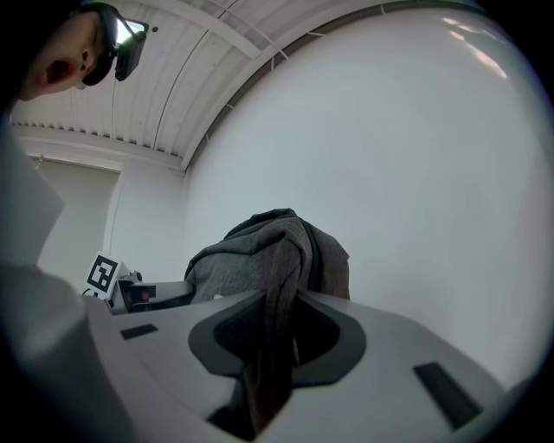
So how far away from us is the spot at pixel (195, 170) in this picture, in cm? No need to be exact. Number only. 162
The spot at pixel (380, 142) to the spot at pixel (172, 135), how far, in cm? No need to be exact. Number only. 232
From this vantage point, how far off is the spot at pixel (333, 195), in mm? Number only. 366
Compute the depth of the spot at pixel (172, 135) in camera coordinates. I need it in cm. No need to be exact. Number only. 134
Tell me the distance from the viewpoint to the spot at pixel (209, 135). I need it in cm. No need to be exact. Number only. 145
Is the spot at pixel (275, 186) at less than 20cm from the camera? No.
